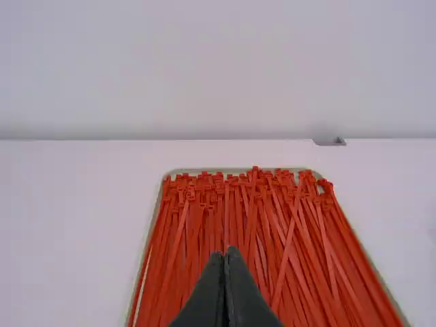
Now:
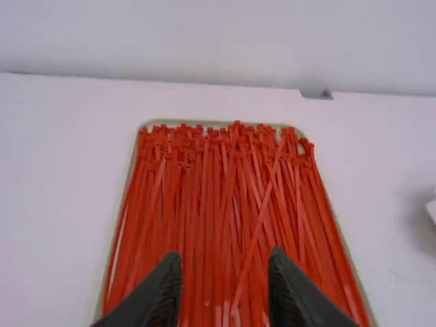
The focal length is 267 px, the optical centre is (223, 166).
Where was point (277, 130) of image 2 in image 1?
[295, 173]
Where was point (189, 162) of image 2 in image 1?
[211, 203]
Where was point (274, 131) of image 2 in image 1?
[291, 174]
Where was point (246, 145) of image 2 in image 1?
[265, 187]
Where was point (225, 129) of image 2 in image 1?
[244, 175]
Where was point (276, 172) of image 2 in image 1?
[297, 210]
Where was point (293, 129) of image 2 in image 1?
[310, 171]
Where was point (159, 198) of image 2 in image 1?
[183, 238]
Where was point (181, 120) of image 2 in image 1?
[202, 169]
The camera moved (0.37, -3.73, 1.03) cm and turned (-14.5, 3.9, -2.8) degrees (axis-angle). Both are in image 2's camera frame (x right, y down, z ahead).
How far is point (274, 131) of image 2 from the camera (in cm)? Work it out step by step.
Same point in image 1: (291, 174)
Lens distortion: small
Without the rotation = (291, 174) rotated by (14.5, -3.9, 2.8) degrees = (274, 109)
Disparity in y = 109 − 131 = -22 px
Pixels from centre = 109 − 166 = -57 px
Depth = (focal length × move down − pixels from centre × move ahead) / disparity = (267 × (-3.73) − (-57) × 1.03) / (-22) = (-995.91 − (-58.71)) / (-22) = -937.2 / (-22) = 42.6 cm
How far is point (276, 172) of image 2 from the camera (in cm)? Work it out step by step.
Same point in image 1: (297, 210)
Lens distortion: small
Without the rotation = (297, 210) rotated by (14.5, -3.9, 2.8) degrees = (276, 145)
Disparity in y = 145 − 172 = -27 px
Pixels from centre = 145 − 166 = -21 px
Depth = (focal length × move down − pixels from centre × move ahead) / disparity = (267 × (-3.73) − (-21) × 1.03) / (-27) = (-995.91 − (-21.63)) / (-27) = -974.28 / (-27) = 36.1 cm
